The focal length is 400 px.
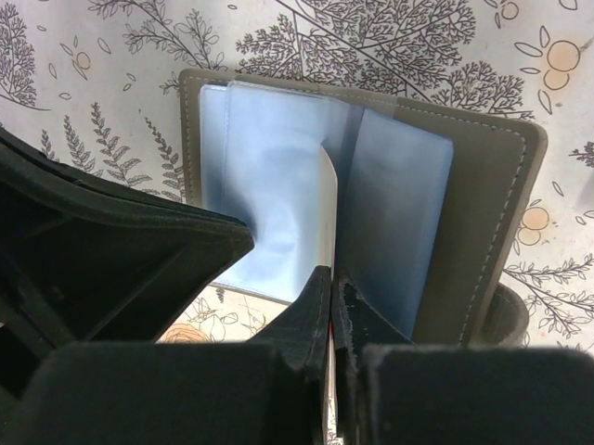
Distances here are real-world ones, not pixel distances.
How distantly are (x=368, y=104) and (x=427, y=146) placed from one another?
0.164ft

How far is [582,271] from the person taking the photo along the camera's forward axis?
15.0 cm

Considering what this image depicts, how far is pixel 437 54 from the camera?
0.475 ft

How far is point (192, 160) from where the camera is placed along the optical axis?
0.19m

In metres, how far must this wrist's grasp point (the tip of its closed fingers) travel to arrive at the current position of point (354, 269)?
0.01

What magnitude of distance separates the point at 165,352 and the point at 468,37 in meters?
0.15

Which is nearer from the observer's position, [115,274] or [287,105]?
[115,274]

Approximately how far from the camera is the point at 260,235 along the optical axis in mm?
186

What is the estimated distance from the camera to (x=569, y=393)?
0.03 meters

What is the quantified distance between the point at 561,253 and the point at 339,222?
0.296 ft

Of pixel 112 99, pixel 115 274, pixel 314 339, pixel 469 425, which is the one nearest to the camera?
pixel 469 425

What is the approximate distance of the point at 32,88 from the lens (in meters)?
0.21

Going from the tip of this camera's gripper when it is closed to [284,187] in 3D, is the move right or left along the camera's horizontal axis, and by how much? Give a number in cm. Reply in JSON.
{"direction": "left", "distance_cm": 1.9}

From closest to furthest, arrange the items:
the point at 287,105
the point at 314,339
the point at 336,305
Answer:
the point at 314,339 < the point at 336,305 < the point at 287,105

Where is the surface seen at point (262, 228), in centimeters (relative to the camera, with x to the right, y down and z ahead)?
(-1.5, 0.3, 18.4)

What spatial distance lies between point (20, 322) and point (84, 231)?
0.03 meters

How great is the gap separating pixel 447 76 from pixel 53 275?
0.480 feet

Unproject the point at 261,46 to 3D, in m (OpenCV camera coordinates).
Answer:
(-0.014, -0.072, 0.166)

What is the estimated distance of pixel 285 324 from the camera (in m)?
0.09

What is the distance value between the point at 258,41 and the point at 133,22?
59mm

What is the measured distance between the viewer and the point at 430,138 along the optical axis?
0.359 feet

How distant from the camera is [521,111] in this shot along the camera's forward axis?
0.14m

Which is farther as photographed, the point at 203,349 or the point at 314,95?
the point at 314,95

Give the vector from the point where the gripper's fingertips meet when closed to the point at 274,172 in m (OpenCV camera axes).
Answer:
(-0.023, -0.041, 0.023)

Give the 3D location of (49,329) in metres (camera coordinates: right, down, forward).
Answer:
(-0.069, 0.030, 0.118)

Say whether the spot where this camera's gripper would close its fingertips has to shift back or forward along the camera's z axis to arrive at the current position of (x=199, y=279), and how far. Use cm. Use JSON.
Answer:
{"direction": "forward", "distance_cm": 1.9}

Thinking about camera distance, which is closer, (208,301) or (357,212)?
(357,212)
